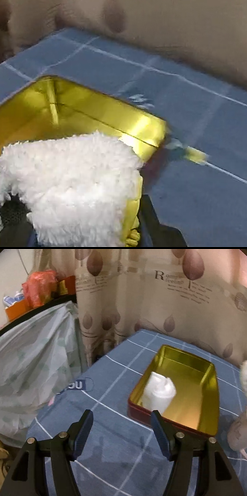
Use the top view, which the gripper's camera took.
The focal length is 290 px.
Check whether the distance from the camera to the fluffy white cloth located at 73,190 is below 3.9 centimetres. No.
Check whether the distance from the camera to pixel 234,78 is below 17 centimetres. No.
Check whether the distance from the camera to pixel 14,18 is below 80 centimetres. Yes.
